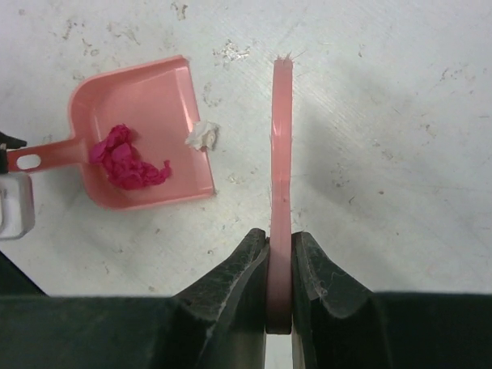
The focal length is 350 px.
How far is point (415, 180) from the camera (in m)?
0.332
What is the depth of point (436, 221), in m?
0.332
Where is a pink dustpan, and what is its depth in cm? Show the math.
Position in the image: (139, 96)
Endpoints: (90, 78), (118, 209)
Span in the image = √((118 - 90)² + (209 - 78)²) = 134 px
Physical span ≈ 14.1 cm
Depth = focal length · physical span / span in the image = 350 · 14.1 / 134 = 36.8 cm
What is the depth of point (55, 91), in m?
0.385
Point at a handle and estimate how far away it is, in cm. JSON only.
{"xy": [58, 154], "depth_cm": 35.7}
